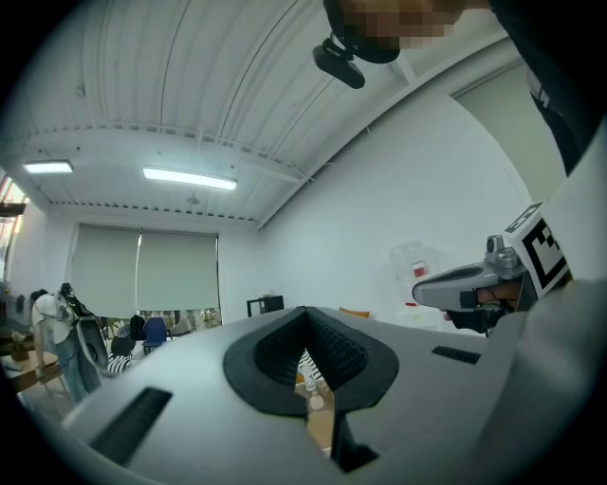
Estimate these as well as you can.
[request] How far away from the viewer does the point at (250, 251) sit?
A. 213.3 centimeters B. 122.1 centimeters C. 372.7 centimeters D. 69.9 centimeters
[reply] C
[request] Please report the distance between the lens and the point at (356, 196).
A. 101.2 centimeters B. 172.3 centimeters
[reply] B
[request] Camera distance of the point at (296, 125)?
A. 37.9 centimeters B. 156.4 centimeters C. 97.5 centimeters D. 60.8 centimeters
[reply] B
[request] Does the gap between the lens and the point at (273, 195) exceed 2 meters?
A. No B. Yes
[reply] B
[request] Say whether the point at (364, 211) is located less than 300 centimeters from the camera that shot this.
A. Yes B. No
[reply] A
